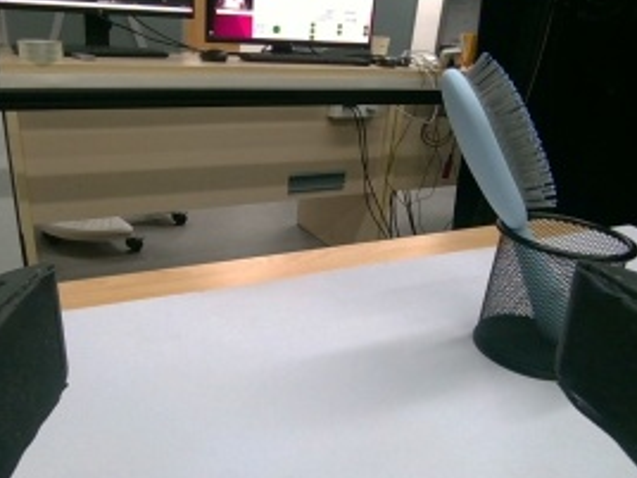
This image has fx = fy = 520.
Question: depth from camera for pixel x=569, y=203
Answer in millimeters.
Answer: 1651

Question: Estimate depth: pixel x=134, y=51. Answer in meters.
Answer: 1.538

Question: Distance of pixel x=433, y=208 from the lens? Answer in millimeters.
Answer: 2024

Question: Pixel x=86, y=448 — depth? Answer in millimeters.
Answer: 270

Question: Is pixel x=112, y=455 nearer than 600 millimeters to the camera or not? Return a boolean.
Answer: true

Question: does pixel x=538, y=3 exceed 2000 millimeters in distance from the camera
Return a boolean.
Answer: false

